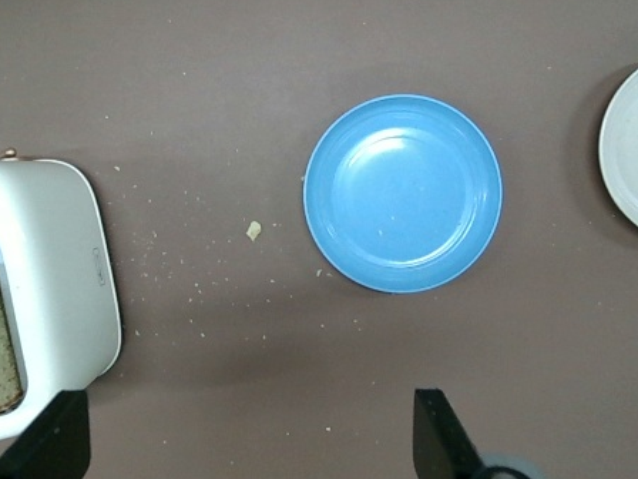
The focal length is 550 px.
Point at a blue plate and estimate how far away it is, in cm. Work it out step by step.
Location: (402, 193)
Edge pixels: (304, 193), (501, 193)
Apparent span = 501 - 304 = 197 px
Real span ≈ 19.9 cm
Depth = focal length × real span / apparent span = 550 × 19.9 / 197 = 55.6 cm
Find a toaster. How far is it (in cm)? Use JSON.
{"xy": [22, 214], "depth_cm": 43.2}
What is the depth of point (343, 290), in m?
0.58
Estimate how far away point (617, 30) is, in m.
0.57
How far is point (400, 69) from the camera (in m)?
0.57
